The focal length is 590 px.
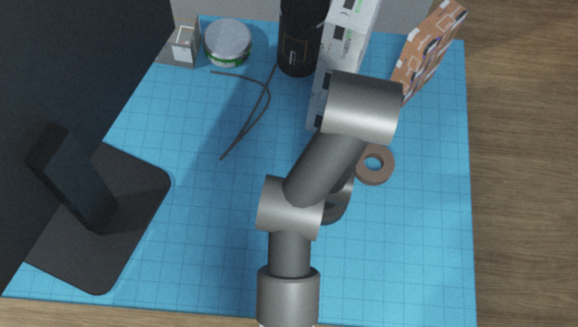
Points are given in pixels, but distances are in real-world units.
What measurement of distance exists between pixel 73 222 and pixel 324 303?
40.3 cm

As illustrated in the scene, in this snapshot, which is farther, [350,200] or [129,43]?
[350,200]

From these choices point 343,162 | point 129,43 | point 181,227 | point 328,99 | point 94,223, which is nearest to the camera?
point 328,99

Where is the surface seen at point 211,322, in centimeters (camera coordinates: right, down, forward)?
(-19.1, 39.4, 146.2)

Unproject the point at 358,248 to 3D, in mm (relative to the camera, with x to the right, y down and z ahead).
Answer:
(110, 134, 928)

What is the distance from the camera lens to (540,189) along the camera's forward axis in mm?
1648

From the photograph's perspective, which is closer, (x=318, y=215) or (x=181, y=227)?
(x=318, y=215)

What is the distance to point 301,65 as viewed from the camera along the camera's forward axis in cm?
100.1

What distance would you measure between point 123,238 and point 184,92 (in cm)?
27.1

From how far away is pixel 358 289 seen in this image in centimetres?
90.4

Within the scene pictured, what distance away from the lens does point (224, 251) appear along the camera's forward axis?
3.000 ft

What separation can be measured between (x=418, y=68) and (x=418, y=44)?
0.163 feet

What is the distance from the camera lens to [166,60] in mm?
1019

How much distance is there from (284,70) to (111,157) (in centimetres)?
32.8

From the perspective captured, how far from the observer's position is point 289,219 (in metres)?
0.61

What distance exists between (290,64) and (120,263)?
1.390 ft

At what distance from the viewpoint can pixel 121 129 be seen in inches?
38.68

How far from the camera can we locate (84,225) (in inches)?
34.55

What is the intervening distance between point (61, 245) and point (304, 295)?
0.45 m

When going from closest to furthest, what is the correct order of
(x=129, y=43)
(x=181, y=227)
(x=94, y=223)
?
1. (x=129, y=43)
2. (x=94, y=223)
3. (x=181, y=227)

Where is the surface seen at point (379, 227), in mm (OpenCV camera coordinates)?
(144, 102, 943)

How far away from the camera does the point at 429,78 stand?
3.400 ft

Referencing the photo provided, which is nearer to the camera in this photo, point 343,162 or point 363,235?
point 343,162
